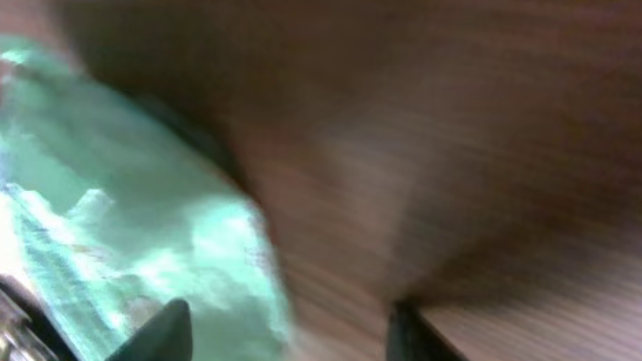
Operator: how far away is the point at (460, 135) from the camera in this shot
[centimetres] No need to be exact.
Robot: approximately 6 cm
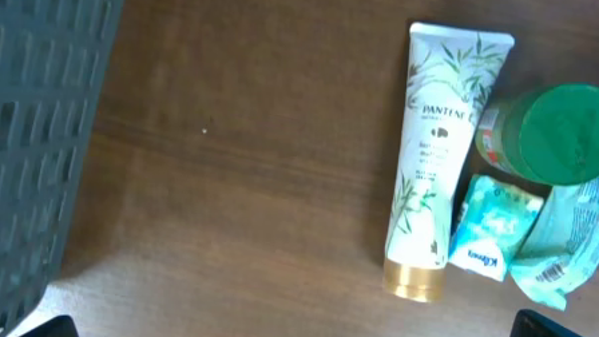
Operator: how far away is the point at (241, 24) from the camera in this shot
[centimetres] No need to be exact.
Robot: approximately 36 cm
